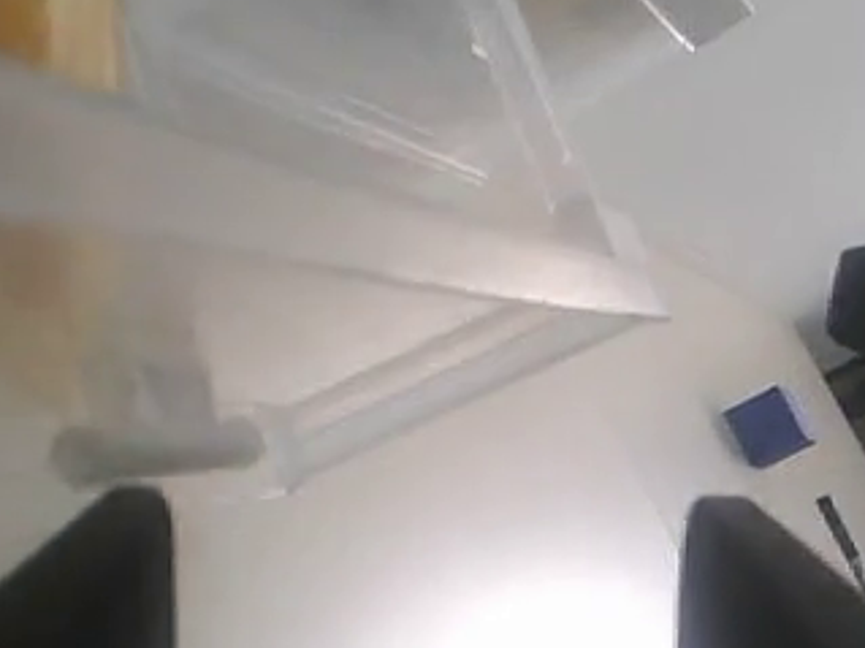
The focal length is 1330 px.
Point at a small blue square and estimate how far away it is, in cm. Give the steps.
Location: (766, 424)
Edge pixels: (751, 396), (782, 459)
Span in pixels = sqrt((782 - 751)**2 + (459 - 396)**2) = 70 px
Actual span ~ 7.0 cm
Depth = focal length * actual span / span in pixels = 1330 * 7.0 / 70 = 133.0 cm
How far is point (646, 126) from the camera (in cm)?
119.5
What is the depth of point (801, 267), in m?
1.866
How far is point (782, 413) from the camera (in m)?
1.340
